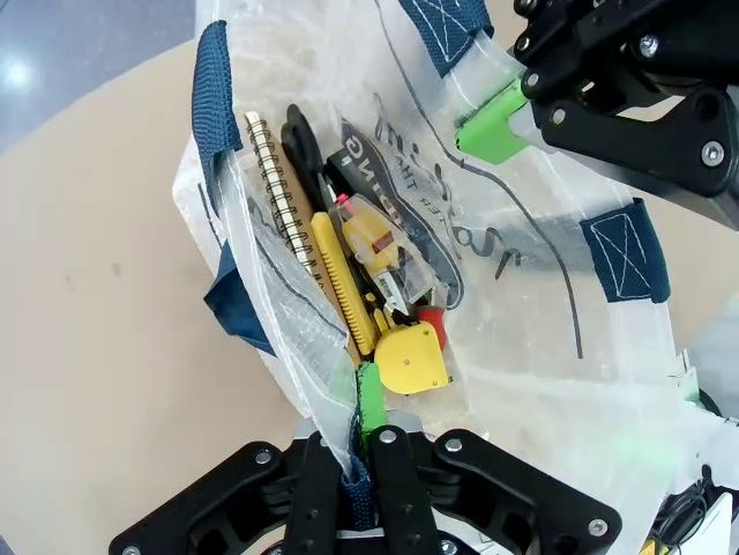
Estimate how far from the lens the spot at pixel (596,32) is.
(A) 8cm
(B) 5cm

(A) 8cm

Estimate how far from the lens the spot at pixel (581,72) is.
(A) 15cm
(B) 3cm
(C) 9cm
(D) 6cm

(C) 9cm

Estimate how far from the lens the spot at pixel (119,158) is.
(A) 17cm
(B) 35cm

(B) 35cm

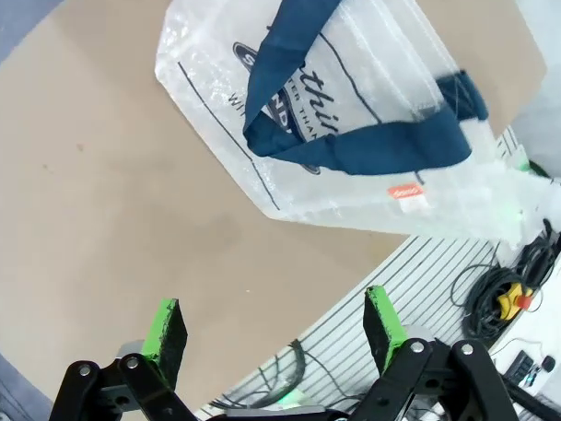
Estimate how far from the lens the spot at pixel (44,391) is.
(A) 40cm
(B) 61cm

(A) 40cm

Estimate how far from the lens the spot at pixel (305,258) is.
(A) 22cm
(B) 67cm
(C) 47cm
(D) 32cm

(C) 47cm

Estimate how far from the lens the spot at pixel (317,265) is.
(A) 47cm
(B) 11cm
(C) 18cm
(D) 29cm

(A) 47cm

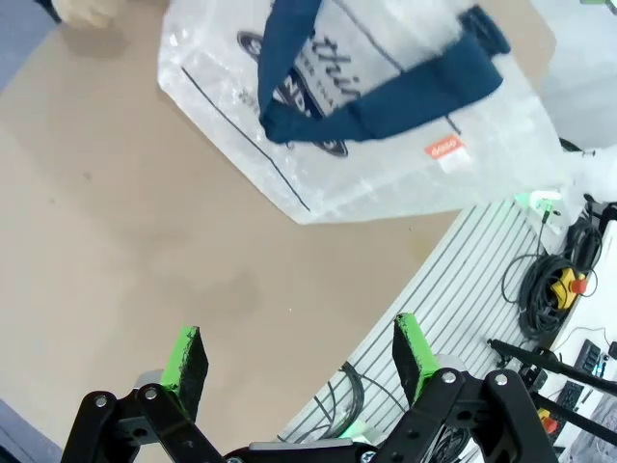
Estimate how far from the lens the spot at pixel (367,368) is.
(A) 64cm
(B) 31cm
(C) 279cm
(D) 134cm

(A) 64cm

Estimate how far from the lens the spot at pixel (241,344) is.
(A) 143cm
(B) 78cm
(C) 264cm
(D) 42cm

(D) 42cm

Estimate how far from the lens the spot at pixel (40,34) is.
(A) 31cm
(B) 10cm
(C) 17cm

(A) 31cm

